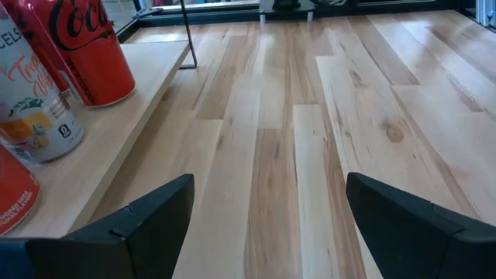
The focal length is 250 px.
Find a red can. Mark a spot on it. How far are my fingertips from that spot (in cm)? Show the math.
Where the fingertips would meet: at (272, 185), depth ≈ 11.0 cm
Red can: at (73, 19), depth ≈ 21.8 cm
Ahead = object depth − fingertip depth = 21.8 − 11.0 = 10.8 cm
Right of the fingertips ≈ -16.5 cm
Down from the fingertips ≈ -12.6 cm
Total distance = √(ahead² + right² + down²) = √(10.8² + (-16.5)² + (-12.6)²) = 23.4 cm
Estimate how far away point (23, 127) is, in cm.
19.2
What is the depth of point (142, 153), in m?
0.286
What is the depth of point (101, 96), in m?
0.266
